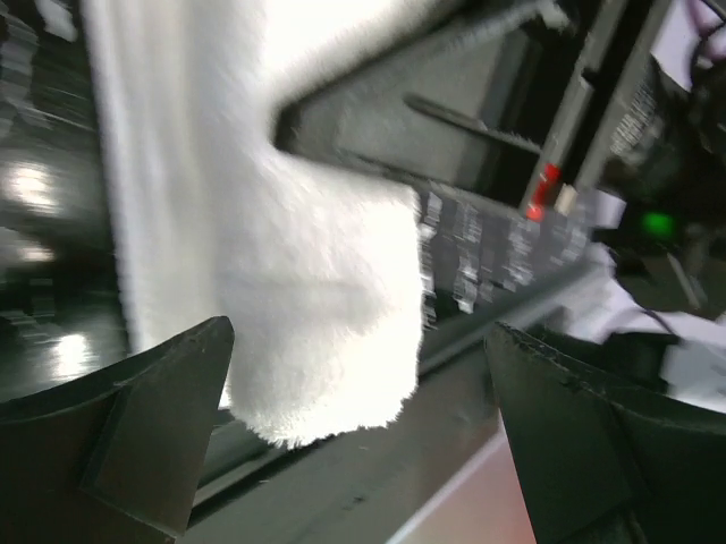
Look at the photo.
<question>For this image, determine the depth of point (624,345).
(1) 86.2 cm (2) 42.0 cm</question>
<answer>2</answer>
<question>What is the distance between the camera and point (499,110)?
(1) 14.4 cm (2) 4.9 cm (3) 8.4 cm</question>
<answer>1</answer>
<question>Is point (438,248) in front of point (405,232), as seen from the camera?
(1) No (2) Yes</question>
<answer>1</answer>
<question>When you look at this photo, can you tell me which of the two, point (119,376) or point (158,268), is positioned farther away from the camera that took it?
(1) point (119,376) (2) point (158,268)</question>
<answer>2</answer>
